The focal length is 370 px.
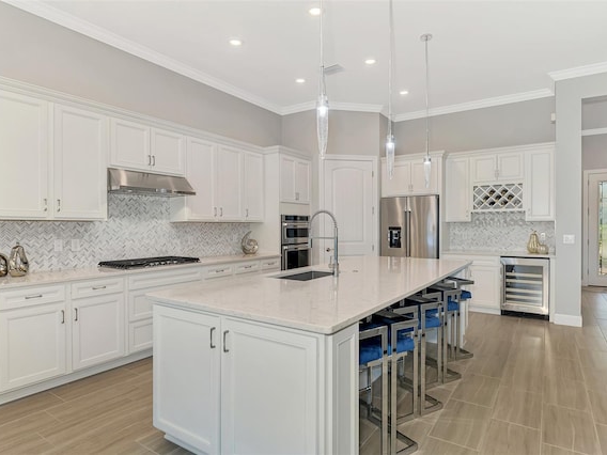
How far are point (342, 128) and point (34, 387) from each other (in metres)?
5.01

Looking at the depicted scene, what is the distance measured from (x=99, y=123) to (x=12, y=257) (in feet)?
4.43

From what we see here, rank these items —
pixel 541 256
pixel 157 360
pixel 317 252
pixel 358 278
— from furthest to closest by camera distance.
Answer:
pixel 317 252 → pixel 541 256 → pixel 358 278 → pixel 157 360

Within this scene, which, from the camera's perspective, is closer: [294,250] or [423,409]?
[423,409]

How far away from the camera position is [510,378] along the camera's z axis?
310 cm

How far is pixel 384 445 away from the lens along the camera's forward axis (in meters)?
2.06

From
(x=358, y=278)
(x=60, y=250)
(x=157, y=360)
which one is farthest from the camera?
(x=60, y=250)

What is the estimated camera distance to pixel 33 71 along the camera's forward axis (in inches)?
129

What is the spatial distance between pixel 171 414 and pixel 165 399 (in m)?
0.09

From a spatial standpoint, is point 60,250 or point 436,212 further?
point 436,212

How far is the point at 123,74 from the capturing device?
156 inches

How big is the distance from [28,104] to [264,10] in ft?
6.89

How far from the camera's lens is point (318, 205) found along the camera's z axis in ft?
19.0

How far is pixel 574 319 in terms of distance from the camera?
462cm

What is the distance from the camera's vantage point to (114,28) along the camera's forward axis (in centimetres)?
364

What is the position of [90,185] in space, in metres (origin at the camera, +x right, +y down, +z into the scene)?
(-1.92, -0.38, 3.38)

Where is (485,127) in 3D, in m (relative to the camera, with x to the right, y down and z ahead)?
(2.84, -1.56, 5.73)

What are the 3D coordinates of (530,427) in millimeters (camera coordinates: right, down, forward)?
(1458, 1286, 2354)

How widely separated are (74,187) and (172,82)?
6.15 feet

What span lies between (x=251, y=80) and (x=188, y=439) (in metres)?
4.28

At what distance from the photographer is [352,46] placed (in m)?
4.01

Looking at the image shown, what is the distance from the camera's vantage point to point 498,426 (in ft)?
7.80

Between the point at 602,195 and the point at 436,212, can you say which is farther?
the point at 602,195
